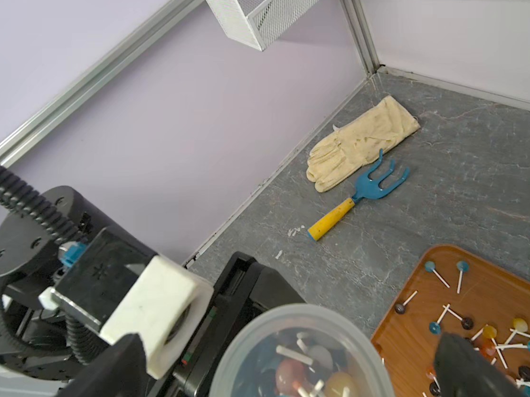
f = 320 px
pixel of the brown tray ... (x=519, y=291)
